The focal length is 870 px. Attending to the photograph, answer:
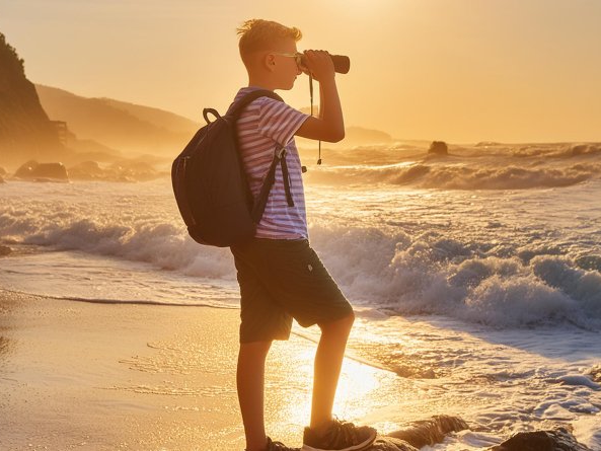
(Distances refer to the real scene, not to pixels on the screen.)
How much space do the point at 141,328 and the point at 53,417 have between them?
252 cm

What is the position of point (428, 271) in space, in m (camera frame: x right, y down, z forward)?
(1.39, 0.50, 9.50)

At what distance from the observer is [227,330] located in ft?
22.9

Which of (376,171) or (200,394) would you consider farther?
(376,171)

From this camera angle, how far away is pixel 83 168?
1751 inches

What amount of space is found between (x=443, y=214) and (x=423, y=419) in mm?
9138

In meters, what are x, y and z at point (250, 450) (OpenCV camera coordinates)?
(-0.20, 0.92, 3.57)

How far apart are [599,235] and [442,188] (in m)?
11.2

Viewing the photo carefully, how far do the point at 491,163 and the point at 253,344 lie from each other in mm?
24256

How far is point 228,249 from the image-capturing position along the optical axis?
1111 centimetres

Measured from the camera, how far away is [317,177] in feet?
87.7

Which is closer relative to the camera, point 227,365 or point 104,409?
point 104,409

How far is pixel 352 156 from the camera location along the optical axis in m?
37.2

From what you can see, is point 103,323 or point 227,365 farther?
point 103,323

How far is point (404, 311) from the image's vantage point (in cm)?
855

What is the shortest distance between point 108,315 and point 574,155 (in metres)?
20.5

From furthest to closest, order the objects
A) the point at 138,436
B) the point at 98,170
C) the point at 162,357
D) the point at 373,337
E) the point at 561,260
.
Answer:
1. the point at 98,170
2. the point at 561,260
3. the point at 373,337
4. the point at 162,357
5. the point at 138,436

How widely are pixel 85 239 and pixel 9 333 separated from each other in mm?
7114

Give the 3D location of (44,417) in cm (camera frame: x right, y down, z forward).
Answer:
(-133, 99, 449)

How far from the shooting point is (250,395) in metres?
3.50

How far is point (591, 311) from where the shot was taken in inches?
322

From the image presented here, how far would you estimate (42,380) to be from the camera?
522cm

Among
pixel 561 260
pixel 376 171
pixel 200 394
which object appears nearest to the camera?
pixel 200 394
